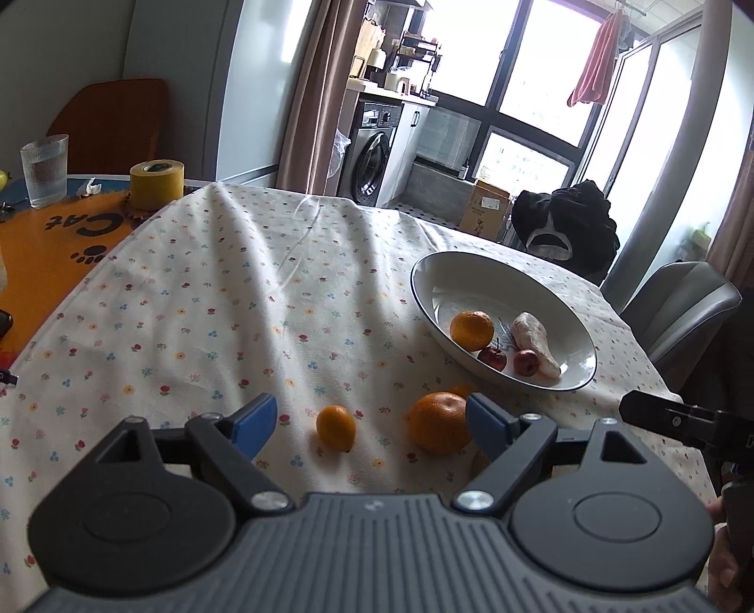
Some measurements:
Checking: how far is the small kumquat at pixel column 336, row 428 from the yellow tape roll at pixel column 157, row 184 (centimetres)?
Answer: 38.7
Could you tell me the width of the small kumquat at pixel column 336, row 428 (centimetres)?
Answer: 2.4
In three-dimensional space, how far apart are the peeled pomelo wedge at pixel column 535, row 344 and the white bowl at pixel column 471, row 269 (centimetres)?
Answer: 12.0
